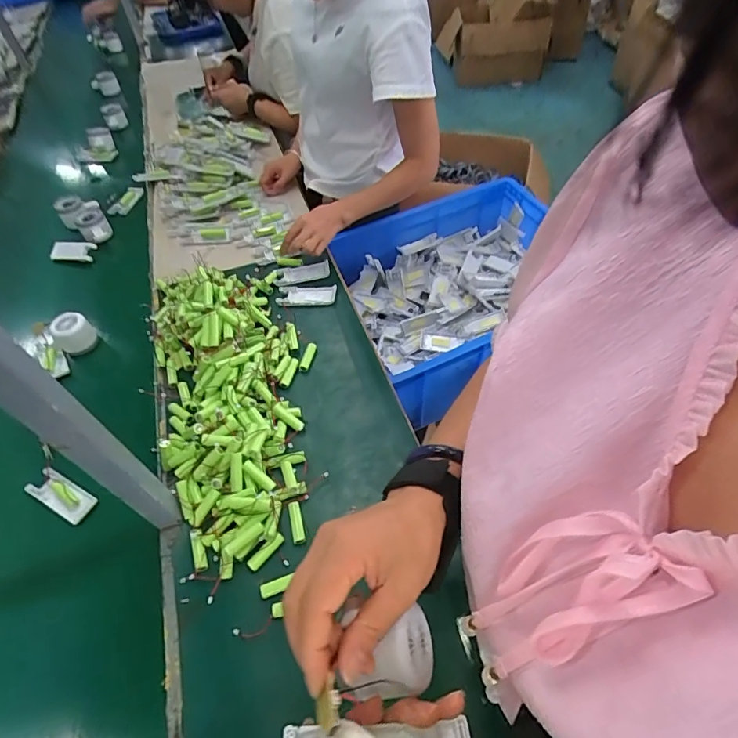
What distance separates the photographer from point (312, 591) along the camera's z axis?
258 millimetres

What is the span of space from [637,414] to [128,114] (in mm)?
1724

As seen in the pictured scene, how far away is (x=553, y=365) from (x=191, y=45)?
192.7 cm

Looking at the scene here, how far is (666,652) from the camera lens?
0.642 feet

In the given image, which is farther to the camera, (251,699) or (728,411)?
(251,699)

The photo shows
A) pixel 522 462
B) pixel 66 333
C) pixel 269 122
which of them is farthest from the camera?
pixel 269 122

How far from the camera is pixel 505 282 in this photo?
96.1 cm

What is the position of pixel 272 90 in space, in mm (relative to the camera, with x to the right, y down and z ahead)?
(-254, -731, 1198)

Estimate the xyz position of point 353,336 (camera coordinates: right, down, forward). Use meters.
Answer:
(-0.024, -0.052, 0.726)

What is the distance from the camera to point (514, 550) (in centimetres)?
25.7

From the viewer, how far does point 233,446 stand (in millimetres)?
581

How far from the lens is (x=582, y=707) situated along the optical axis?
217 mm

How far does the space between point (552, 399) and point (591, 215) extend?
10.4 cm

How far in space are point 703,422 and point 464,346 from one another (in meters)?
0.598

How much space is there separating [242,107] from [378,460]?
1.071 m

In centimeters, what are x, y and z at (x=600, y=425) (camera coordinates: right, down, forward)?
(11.6, 2.8, 22.9)

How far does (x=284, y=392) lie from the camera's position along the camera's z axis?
0.685m

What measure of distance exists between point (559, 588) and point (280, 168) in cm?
98.9

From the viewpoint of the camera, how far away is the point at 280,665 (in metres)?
0.485

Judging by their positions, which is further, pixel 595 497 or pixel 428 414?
pixel 428 414

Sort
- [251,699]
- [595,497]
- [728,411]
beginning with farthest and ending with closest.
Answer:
[251,699] > [595,497] > [728,411]

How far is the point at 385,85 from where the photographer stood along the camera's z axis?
0.695 meters
